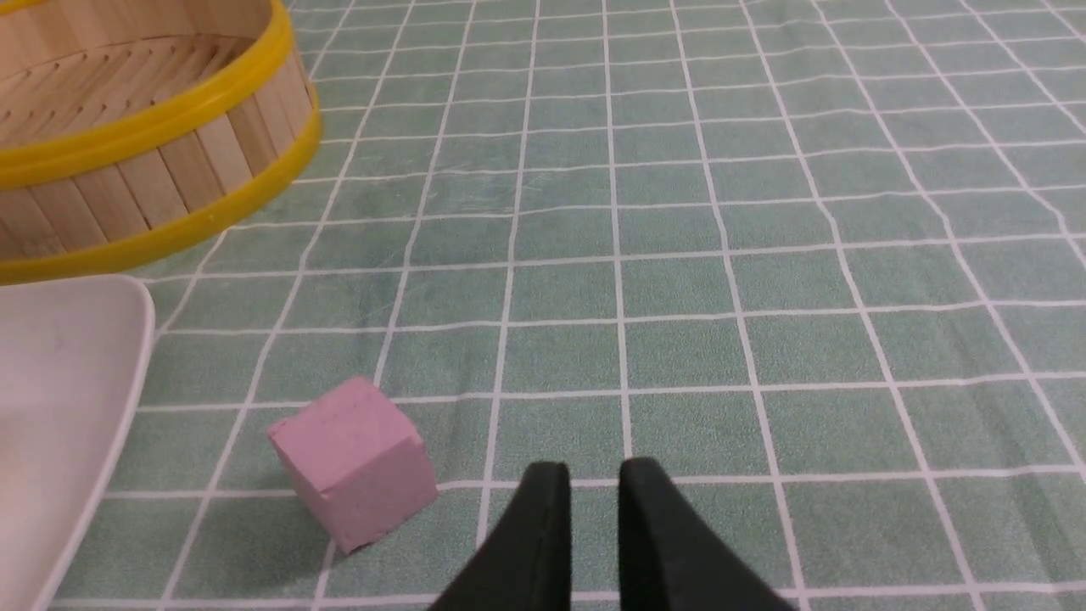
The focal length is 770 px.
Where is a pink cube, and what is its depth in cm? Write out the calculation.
Location: (352, 462)
Opposite edges: (318, 398), (396, 526)
Apparent size = √((396 − 318)² + (526 − 398)²) = 150 px
Physical size ≈ 4.7 cm
Depth = focal length × physical size / apparent size = 770 × 4.7 / 150 = 24.1 cm
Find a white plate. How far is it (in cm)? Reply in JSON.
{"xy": [75, 408], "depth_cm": 28.8}
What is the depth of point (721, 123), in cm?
42.4
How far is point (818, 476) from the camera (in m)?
0.252
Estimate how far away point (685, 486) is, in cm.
25.3
